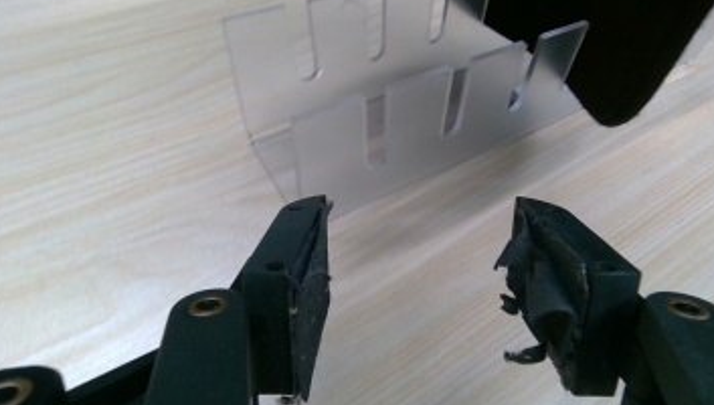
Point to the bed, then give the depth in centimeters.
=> I can't tell, because I don't see any bed.
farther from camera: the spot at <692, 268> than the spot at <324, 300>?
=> yes
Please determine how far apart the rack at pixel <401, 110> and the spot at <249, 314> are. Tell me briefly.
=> Roughly 11.6cm.
